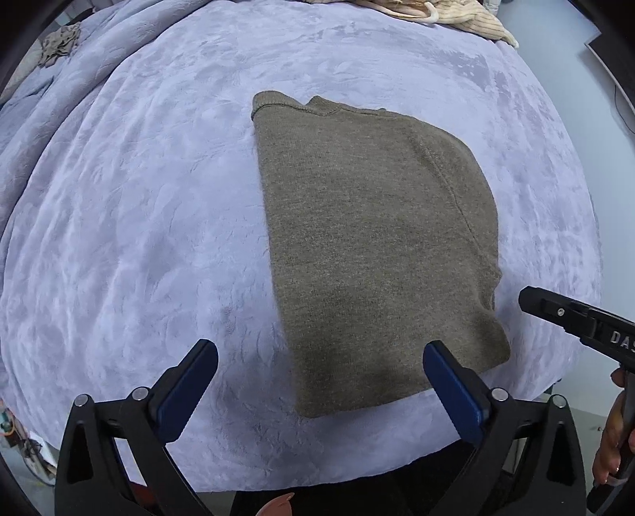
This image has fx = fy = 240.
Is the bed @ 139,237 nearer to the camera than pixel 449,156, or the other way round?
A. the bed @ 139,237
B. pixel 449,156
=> A
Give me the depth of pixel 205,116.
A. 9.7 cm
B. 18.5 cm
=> B
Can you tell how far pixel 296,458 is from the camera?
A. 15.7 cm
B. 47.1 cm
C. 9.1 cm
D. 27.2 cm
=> A
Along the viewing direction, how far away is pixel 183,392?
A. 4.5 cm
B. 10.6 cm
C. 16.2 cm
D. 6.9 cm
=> D
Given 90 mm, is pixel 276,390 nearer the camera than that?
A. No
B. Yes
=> A
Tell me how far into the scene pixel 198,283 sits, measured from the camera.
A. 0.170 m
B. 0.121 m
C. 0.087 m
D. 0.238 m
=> A
